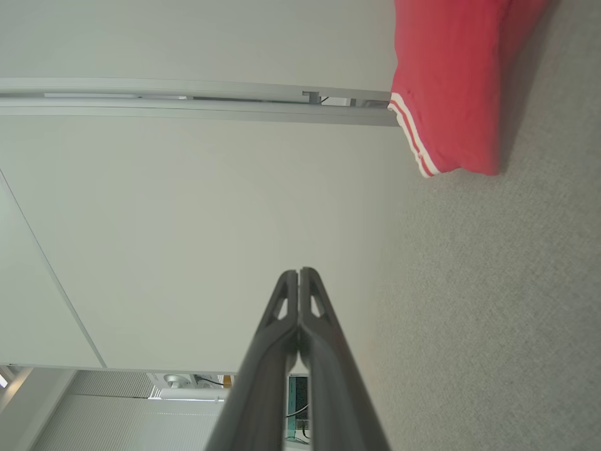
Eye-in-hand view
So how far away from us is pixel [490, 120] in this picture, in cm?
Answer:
18.8 cm
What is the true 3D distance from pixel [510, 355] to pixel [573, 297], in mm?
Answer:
62 mm
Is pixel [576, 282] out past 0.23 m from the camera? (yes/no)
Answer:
no
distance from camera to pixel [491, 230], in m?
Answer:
0.204 m
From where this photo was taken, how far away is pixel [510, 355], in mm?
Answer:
187 mm
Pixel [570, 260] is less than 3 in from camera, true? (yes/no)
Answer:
no
